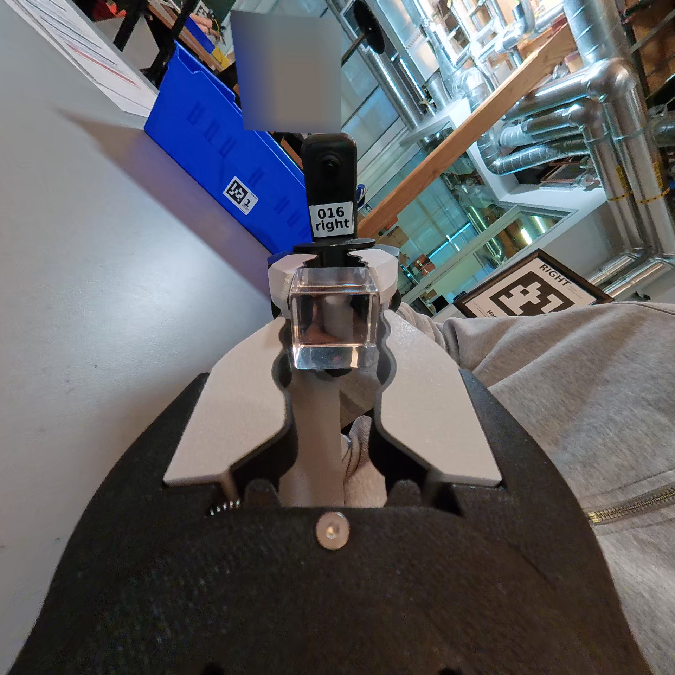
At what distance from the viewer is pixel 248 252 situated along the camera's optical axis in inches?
14.55

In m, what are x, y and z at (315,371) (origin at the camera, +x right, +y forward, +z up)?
(-0.023, 0.301, -0.036)

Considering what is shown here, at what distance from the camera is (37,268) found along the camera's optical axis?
14.3 cm

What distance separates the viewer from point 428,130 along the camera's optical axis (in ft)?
14.438

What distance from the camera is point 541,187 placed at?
3.462 meters

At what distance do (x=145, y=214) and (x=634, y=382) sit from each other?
444 millimetres

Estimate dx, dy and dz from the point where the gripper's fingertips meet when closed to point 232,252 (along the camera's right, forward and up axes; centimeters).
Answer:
(-12.1, 18.9, 9.0)

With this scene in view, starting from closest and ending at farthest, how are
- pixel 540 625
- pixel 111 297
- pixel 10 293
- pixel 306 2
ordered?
pixel 540 625, pixel 10 293, pixel 111 297, pixel 306 2

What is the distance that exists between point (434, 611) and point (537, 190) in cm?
460.8

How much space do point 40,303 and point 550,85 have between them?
129.96 inches

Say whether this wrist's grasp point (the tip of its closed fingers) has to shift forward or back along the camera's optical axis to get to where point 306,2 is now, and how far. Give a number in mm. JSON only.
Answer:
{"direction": "forward", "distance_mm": 4824}

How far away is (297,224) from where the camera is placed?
16.00 inches

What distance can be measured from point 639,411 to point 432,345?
0.248 m

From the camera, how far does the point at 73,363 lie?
0.418ft

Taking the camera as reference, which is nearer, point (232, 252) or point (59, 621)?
point (59, 621)

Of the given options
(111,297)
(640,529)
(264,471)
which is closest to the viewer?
(264,471)

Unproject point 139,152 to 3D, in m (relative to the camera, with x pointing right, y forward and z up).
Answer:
(-0.217, 0.311, 0.203)

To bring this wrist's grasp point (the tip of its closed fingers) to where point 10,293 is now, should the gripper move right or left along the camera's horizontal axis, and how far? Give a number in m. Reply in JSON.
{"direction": "left", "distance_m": 0.144}

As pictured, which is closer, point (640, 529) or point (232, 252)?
point (640, 529)

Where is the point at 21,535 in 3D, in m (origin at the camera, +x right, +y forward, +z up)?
(-0.096, 0.086, -0.060)

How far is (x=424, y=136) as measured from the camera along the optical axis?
15.658 ft

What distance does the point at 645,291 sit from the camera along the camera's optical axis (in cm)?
242.8

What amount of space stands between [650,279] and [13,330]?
3581 mm

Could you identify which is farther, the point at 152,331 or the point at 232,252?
the point at 232,252

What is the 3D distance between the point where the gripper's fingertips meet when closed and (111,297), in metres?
0.132

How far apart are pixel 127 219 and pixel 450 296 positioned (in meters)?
4.461

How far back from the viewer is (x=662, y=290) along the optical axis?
2336mm
